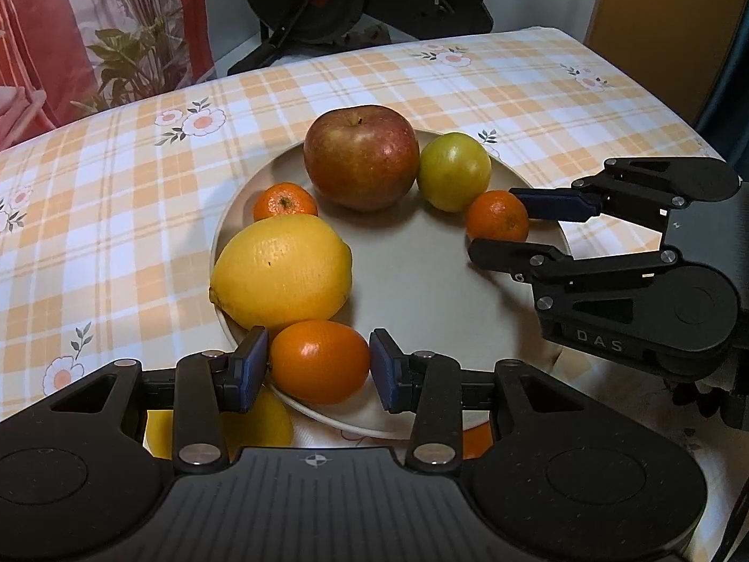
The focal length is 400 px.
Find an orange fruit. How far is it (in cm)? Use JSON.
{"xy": [320, 361], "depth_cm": 13.9}
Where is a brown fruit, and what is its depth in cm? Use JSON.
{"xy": [361, 154], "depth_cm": 20.5}
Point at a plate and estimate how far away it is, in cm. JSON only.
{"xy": [418, 286], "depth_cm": 21.3}
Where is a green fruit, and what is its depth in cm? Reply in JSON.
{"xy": [453, 175], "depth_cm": 21.4}
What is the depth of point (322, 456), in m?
0.06
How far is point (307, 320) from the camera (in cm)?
16.7
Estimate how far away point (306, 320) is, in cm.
16.7
